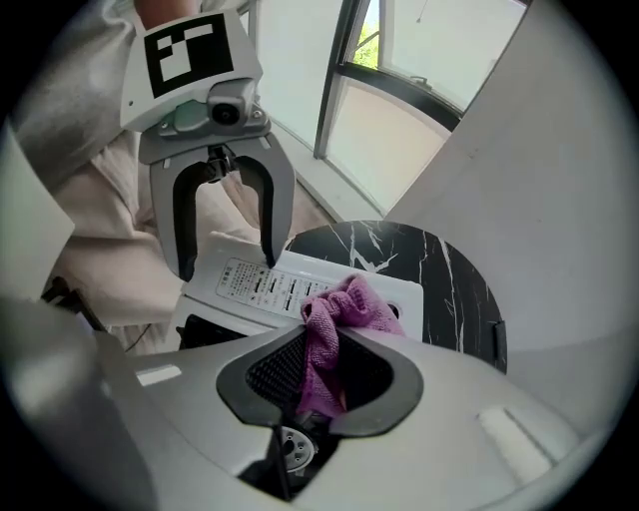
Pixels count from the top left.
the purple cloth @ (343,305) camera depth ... 4.4 inches.
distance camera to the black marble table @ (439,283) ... 10.4 inches.
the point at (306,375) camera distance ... 3.4 inches.
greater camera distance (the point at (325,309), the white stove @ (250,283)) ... The white stove @ (250,283).
